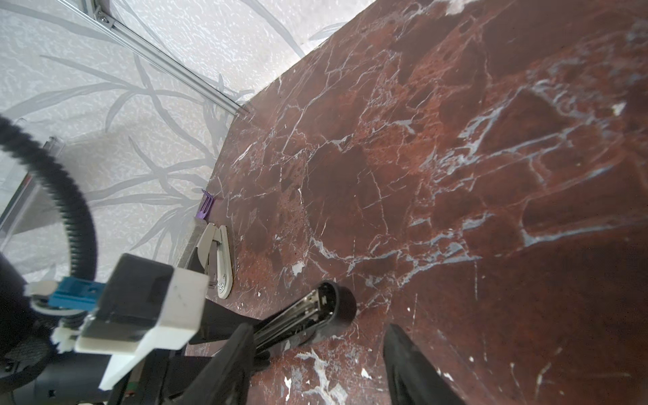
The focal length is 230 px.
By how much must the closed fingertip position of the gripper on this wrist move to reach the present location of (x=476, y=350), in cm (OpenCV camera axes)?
(9.0, 2.5, 3.1)

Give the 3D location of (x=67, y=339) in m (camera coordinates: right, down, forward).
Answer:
(-0.165, 0.084, 0.151)

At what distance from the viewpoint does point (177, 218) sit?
73.4 centimetres

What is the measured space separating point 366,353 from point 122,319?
0.15 meters

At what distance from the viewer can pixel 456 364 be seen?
12.9cm

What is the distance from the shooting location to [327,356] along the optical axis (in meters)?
0.19

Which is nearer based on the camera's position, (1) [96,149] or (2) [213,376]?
(2) [213,376]

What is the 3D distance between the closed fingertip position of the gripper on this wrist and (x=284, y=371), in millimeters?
165

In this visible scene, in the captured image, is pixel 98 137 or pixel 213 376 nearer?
pixel 213 376

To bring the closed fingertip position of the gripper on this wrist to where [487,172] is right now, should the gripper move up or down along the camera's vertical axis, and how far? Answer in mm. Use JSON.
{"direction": "up", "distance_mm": 70}

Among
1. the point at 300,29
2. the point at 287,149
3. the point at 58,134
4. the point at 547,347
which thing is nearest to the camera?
the point at 547,347

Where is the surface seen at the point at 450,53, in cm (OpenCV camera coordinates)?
(12.1, -12.7, 20.5)

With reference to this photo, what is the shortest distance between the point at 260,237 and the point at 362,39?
0.31 meters

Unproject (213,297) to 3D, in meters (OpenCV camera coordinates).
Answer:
(-0.179, 0.152, 0.399)

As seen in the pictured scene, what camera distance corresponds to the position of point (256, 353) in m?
0.19

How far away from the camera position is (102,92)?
610 mm

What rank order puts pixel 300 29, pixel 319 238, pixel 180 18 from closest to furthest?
pixel 319 238, pixel 300 29, pixel 180 18

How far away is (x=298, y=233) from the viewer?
0.28 metres

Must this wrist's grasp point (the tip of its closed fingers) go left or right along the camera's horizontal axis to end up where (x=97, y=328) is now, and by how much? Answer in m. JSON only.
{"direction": "left", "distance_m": 0.097}

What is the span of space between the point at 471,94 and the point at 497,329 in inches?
6.09

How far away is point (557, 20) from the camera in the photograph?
0.494ft

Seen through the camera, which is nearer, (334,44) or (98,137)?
(334,44)

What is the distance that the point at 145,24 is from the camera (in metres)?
0.58

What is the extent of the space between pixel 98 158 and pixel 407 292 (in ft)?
2.66

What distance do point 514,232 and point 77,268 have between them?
230mm

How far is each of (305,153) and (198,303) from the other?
0.24 m

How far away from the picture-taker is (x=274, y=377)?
0.23m
